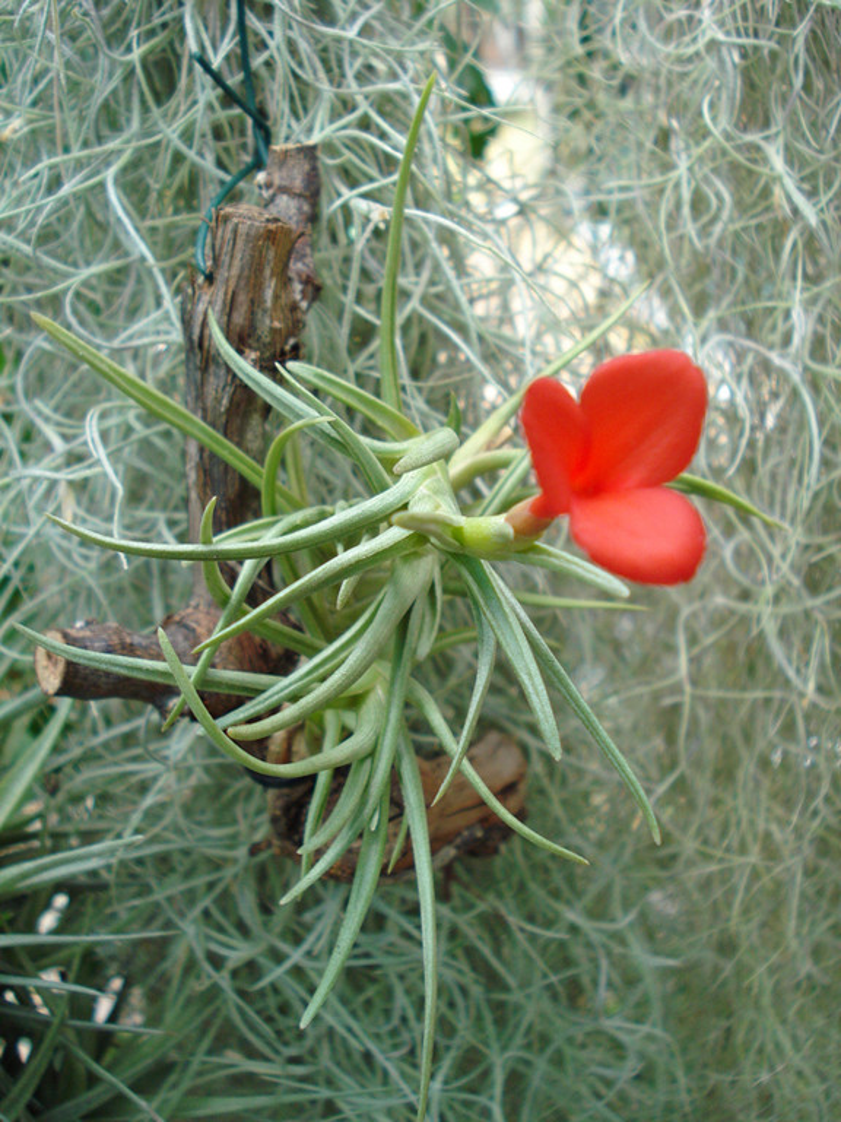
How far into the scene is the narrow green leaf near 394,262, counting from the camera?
174 mm
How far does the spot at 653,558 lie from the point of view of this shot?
124 mm
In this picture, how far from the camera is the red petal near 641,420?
132 mm
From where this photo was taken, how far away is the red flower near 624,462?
133 mm
